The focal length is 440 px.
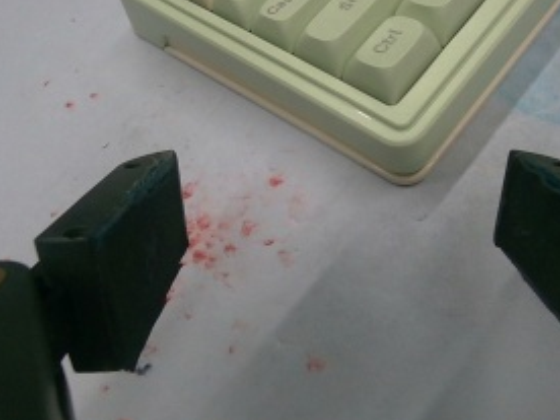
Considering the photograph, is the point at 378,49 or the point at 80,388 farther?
the point at 80,388

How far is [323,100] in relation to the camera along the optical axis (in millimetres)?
123

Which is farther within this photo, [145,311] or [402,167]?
[402,167]

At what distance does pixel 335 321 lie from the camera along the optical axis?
117 mm

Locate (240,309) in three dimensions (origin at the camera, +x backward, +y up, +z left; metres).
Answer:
(-0.128, -0.029, 0.011)

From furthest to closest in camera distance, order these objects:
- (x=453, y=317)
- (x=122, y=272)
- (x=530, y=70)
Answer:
(x=530, y=70) → (x=453, y=317) → (x=122, y=272)

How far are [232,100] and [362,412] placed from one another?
11.4cm

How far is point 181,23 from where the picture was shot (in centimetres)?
15.3

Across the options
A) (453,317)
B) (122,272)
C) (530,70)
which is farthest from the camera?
(530,70)

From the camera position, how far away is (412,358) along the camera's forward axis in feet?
0.35

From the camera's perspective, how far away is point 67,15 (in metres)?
0.23

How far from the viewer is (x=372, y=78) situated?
0.374 feet

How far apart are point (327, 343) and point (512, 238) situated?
53 mm

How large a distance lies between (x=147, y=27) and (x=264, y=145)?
0.08 meters

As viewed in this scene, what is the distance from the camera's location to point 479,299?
0.350ft

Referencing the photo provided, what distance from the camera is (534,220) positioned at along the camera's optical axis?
3.33 inches

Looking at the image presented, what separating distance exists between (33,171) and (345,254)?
0.14m

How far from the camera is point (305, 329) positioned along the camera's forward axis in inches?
4.69

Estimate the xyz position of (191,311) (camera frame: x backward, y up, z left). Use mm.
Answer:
(-133, -30, 26)

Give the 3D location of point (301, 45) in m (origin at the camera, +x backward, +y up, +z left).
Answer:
(-0.127, 0.048, -0.006)

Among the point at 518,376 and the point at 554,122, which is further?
the point at 554,122

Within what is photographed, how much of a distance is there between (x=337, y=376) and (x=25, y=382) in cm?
7.5
